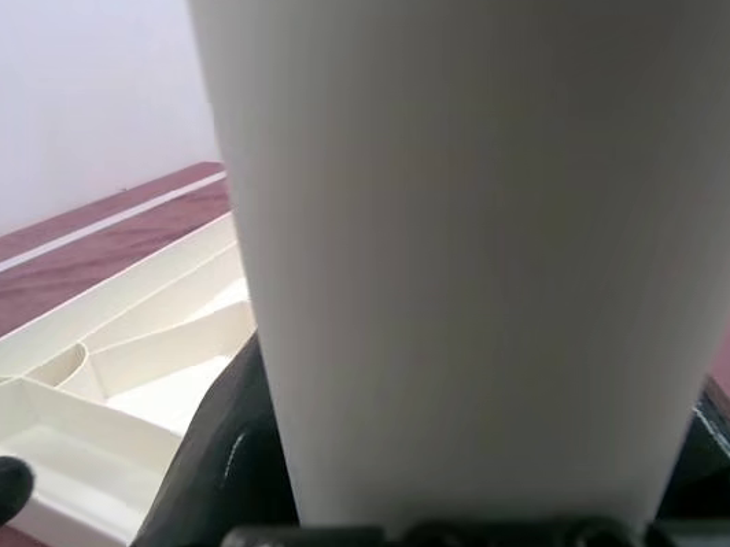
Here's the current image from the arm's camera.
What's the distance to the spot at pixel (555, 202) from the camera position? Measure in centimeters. Around 4.5 centimeters.
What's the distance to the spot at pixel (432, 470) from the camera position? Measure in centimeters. Around 6.3 centimeters.
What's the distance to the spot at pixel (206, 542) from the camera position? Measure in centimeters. Around 6.3 centimeters.
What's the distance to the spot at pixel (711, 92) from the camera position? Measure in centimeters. Around 4.2 centimeters.
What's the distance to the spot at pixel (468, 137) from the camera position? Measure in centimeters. Around 4.4 centimeters.
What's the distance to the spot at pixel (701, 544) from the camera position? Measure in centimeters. Around 5.5 centimeters.
